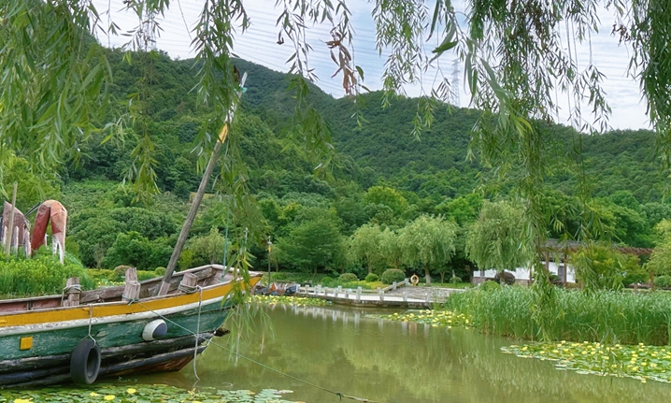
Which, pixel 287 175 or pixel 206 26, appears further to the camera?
pixel 287 175

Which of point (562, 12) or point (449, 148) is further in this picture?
point (449, 148)

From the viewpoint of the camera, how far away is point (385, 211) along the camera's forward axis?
3389 centimetres

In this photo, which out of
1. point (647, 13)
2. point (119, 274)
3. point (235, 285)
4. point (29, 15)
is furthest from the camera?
point (119, 274)

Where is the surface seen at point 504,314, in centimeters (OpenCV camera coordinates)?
(290, 194, 1163)

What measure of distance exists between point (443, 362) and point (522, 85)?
7.00 metres

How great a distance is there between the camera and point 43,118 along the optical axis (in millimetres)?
1337

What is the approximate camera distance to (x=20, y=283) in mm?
15439

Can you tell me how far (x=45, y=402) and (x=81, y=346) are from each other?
113 cm

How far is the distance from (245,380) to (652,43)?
6176 mm

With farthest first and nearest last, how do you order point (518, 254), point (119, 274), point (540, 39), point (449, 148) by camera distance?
1. point (119, 274)
2. point (449, 148)
3. point (518, 254)
4. point (540, 39)

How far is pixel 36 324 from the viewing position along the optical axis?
257 inches

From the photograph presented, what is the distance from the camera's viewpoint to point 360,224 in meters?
35.2

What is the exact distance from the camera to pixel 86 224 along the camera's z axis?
1096 inches

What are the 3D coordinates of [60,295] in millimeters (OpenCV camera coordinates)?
(-3397, 1164, 8436)

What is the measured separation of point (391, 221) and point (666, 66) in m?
31.7

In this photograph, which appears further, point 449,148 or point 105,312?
point 105,312

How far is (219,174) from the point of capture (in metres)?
1.61

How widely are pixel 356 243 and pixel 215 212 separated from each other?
92.1ft

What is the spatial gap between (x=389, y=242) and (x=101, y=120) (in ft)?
88.9

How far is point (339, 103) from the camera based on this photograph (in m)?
1.85

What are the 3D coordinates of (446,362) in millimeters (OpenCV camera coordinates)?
(1491, 2157, 9109)

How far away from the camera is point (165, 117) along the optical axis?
182 cm
